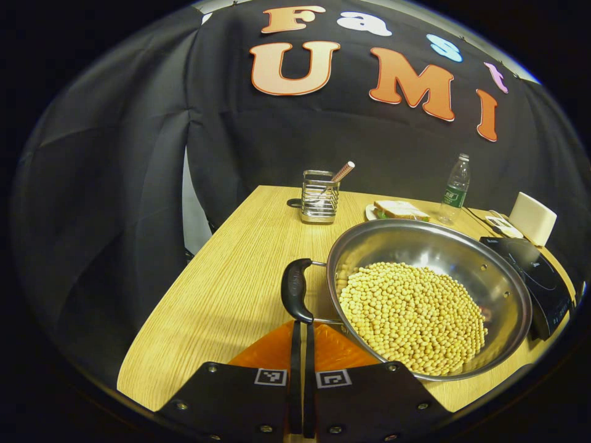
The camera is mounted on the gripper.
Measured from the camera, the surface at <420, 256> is 0.271 metres away.
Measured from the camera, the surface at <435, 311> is 0.176 metres away.
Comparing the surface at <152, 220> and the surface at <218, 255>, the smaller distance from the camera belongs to the surface at <218, 255>.
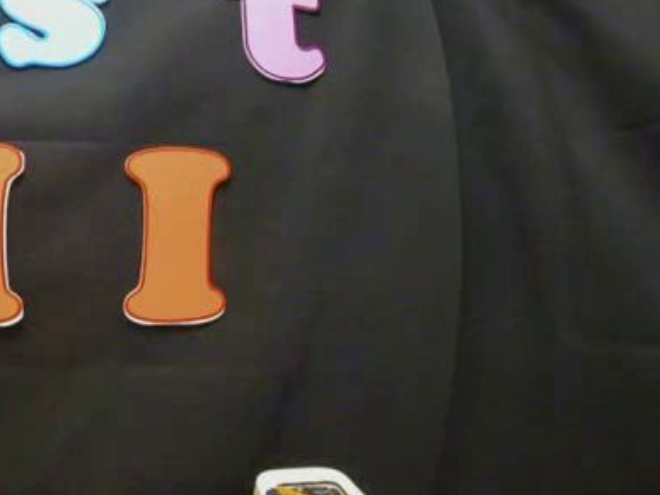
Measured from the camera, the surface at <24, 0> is 0.730 metres away.
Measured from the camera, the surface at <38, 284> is 0.719 metres away.
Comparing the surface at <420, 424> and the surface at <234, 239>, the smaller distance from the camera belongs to the surface at <234, 239>.
